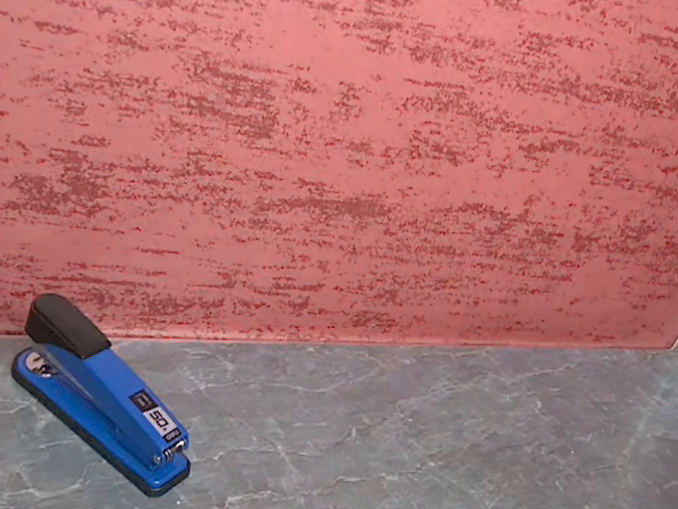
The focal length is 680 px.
> Does the blue stapler near <68, 370> have a width larger than 12 centimetres?
No.
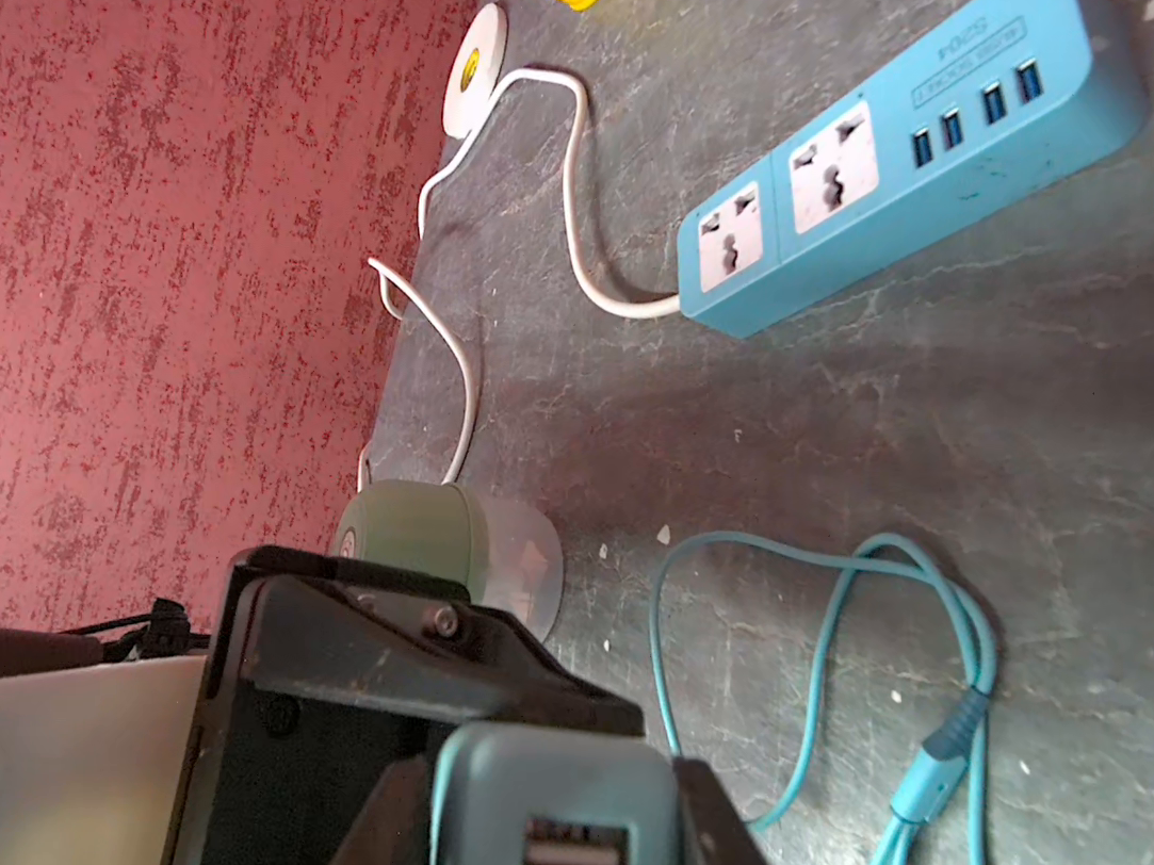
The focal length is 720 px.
> Does the blue power strip near <1011, 97> have a width larger than 10 centimetres?
No.
